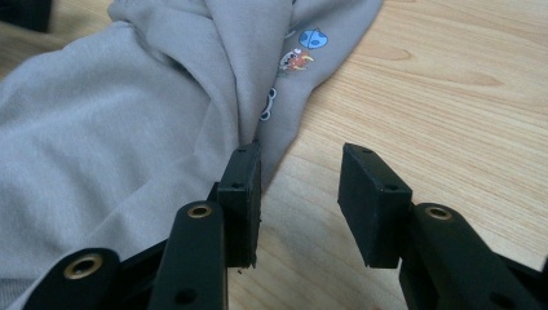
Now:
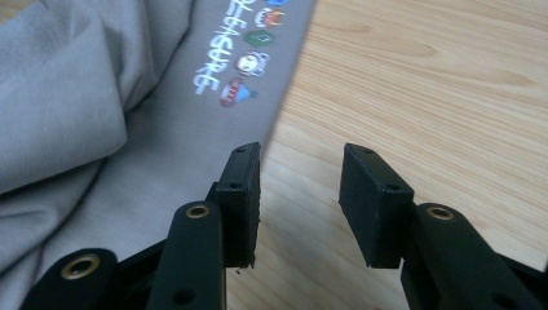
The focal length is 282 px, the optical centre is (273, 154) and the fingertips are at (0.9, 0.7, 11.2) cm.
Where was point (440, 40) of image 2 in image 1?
[415, 44]
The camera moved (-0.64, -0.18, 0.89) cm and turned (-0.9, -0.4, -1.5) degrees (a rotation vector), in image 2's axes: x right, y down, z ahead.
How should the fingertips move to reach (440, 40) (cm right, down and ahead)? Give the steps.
Same point in image 1: (415, 44)
Lens distortion: small
With the camera's turn undone = (415, 44) rotated by (0.9, 0.4, 1.5) degrees = (421, 42)
Disparity in x = 421 - 440 = -19 px
Pixels from centre = 421 - 273 = 148 px
Depth = (focal length × move right - pixels from centre × move ahead) / disparity = (282 × (-0.64) - 148 × 0.89) / (-19) = (-180.48 - 131.72) / (-19) = -312.2 / (-19) = 16.4 cm
Right of the camera = (x - centre x) × depth / focal length = (440 - 273) × 16.4 / 282 = 9.7 cm
Down from the camera = (y - centre y) × depth / focal length = (40 - 154) × 16.4 / 282 = -6.6 cm
Offset = (right, down, depth) - fingertips = (9.7, -6.6, 16.4) - (0.9, 0.7, 11.2) = (8.8, -7.3, 5.2) cm
Between the fingers? no
